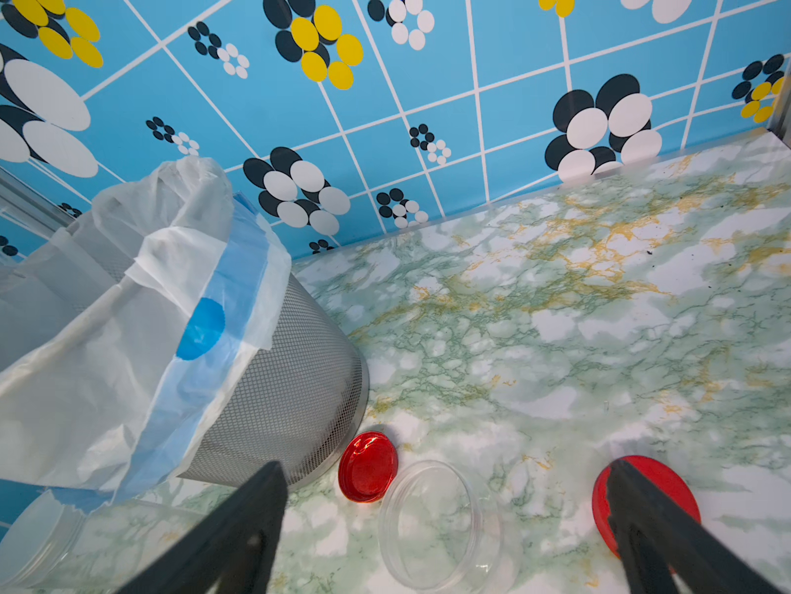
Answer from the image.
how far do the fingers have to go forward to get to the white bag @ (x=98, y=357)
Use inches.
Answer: 3.3 inches.
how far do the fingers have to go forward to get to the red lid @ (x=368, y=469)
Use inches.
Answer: 6.8 inches.
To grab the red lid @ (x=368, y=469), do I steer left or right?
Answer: Left.
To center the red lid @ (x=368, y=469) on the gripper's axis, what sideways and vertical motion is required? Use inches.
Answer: Left by 3.0 inches and down by 9.0 inches.
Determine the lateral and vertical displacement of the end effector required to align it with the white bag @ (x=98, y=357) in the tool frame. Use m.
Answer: Left by 0.189 meters and down by 0.024 meters.
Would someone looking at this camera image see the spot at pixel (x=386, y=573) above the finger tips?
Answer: No.
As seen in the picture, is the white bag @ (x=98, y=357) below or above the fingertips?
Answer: Above.
